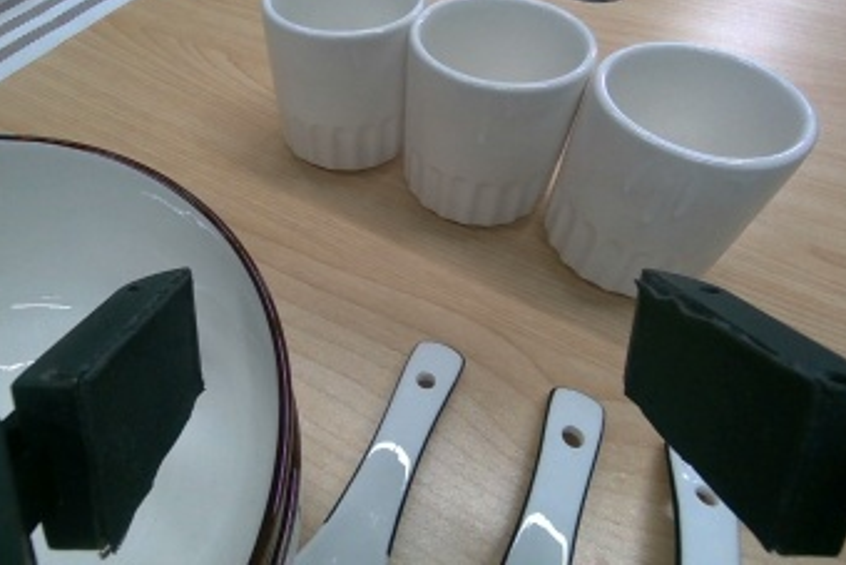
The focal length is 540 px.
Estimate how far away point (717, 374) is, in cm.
7.5
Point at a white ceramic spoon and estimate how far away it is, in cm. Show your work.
Position in the image: (538, 516)
Edges: (536, 476), (586, 490)
Span in the image = sqrt((586 - 536)^2 + (490 - 476)^2) = 52 px
Real span: about 1.4 cm
Distance = focal length * real span / span in the image = 540 * 1.4 / 52 = 14.5 cm
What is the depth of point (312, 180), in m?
0.239
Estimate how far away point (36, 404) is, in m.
0.060
